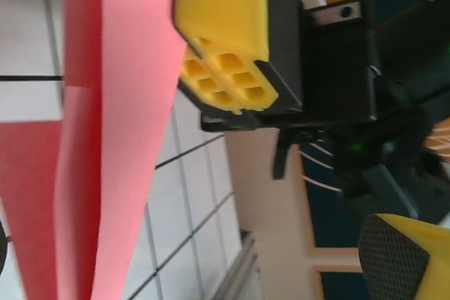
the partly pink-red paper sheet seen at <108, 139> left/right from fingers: 2 centimetres to the left
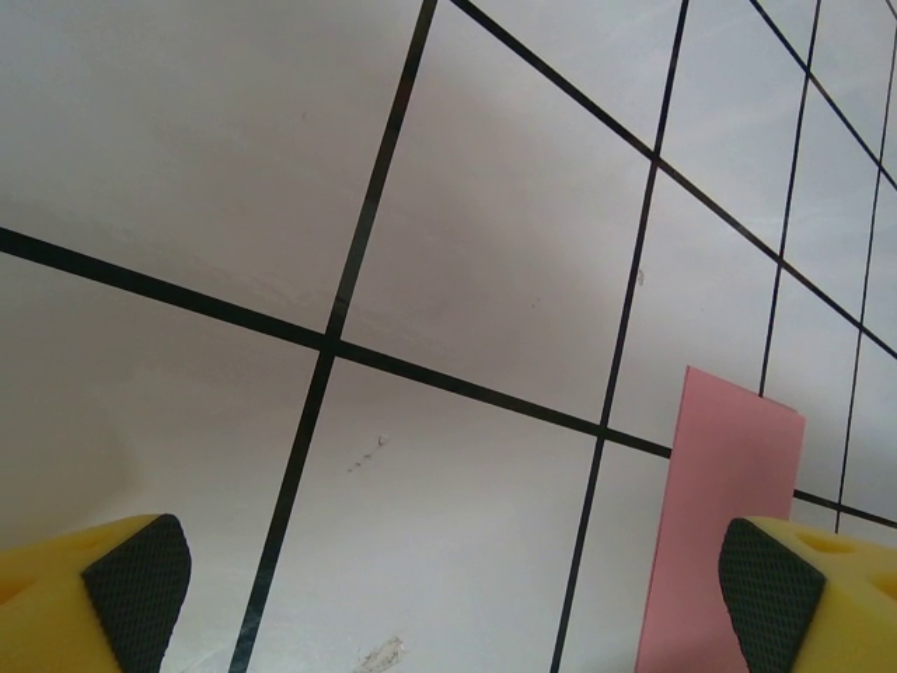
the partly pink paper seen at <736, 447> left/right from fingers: 12 centimetres to the right
